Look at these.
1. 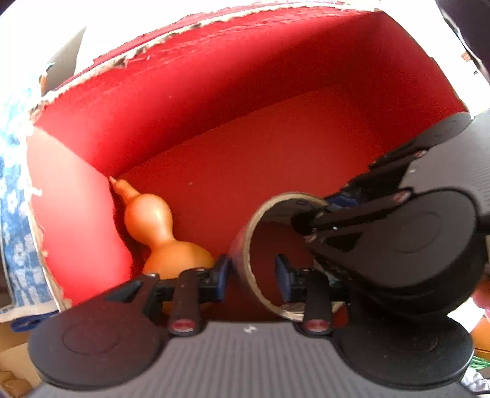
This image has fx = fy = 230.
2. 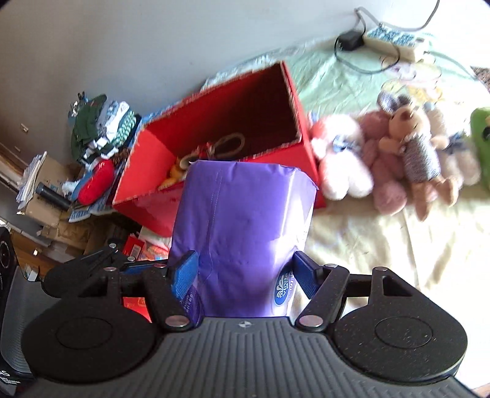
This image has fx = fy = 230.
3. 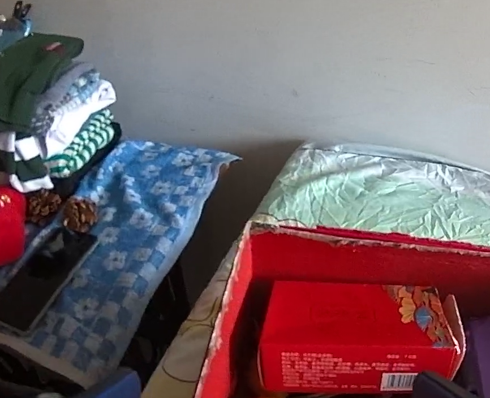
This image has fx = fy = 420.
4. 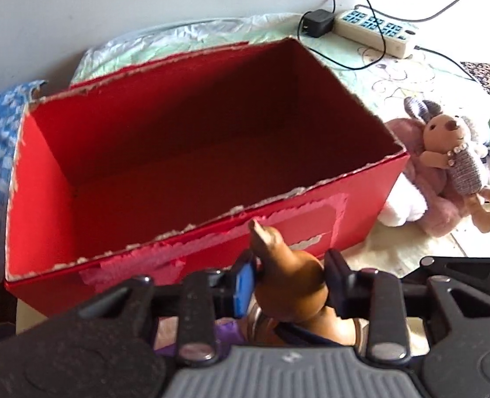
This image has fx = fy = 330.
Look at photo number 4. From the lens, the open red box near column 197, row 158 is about 38.3 cm away.
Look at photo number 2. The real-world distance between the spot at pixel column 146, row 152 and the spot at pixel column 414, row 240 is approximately 44.3 cm.
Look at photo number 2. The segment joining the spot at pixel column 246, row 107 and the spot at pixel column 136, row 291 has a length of 36.3 cm.
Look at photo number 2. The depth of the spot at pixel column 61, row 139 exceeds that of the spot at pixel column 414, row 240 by 86.7 cm.
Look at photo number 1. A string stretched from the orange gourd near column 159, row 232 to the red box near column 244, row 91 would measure 13.8 cm.
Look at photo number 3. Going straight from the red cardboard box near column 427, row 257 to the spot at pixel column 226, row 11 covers 49.9 cm.
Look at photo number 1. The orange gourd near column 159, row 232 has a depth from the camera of 16.0 cm.
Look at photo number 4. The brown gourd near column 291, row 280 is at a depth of 12.6 cm.
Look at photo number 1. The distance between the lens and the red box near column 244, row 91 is 18.5 cm.
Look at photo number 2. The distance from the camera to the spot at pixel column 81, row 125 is 60.6 cm.
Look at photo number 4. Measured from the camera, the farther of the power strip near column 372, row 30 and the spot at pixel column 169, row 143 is the power strip near column 372, row 30.
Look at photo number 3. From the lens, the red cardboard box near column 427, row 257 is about 28.6 cm away.
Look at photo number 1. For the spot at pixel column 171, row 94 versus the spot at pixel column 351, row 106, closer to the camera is the spot at pixel column 171, row 94.
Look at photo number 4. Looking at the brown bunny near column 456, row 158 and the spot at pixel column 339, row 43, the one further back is the spot at pixel column 339, row 43.
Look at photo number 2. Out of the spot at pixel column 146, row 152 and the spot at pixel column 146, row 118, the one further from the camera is the spot at pixel column 146, row 118.
